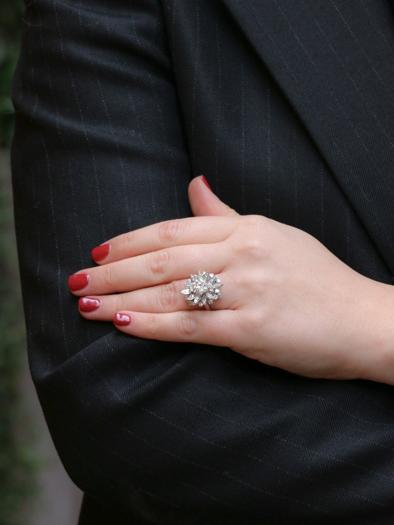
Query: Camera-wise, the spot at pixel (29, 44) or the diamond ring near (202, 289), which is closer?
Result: The diamond ring near (202, 289)
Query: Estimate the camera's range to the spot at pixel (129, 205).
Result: ~46.9 centimetres
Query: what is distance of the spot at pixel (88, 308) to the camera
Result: ~45.4 centimetres
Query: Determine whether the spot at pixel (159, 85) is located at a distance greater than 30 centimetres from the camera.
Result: Yes
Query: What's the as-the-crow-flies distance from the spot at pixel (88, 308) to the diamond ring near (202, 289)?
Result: ~6.9 centimetres
